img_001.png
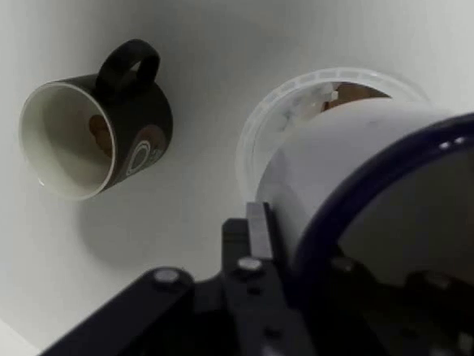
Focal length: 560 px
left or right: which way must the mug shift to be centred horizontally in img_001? Left.
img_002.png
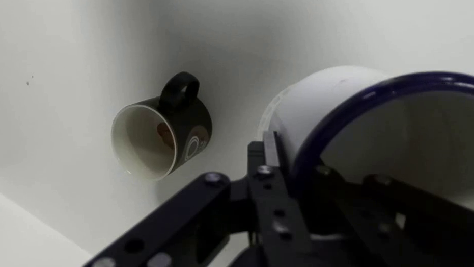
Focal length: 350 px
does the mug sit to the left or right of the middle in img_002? Left.
